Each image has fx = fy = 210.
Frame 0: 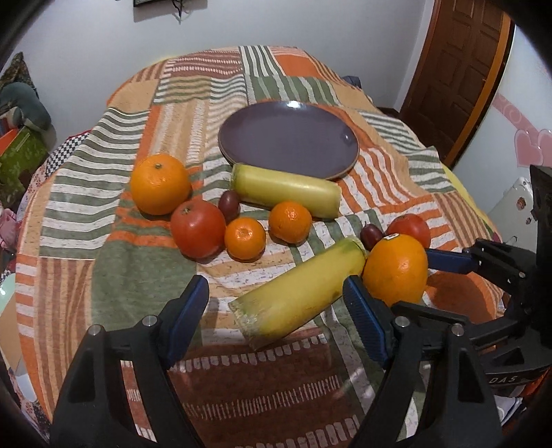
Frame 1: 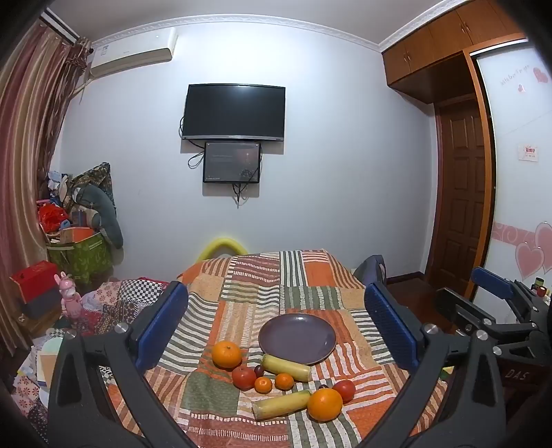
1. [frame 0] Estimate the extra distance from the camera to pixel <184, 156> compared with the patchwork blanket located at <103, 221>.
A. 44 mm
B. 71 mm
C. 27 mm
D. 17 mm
B
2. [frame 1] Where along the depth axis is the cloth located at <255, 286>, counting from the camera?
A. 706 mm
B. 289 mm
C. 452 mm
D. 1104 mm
A
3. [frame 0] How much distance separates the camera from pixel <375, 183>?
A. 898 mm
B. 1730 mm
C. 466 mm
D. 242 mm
D
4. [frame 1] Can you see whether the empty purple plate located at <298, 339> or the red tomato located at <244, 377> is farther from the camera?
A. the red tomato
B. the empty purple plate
B
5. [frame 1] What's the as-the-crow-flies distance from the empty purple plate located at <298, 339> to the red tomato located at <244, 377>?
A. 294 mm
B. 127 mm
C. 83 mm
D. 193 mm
D
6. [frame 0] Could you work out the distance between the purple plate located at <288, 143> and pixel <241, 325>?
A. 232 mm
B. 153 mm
A
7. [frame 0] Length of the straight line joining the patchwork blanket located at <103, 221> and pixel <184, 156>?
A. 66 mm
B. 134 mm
B
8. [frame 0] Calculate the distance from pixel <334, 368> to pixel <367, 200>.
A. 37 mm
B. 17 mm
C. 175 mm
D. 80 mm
C
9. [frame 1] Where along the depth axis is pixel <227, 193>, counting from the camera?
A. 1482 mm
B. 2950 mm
A
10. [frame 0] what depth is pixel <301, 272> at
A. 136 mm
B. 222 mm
A
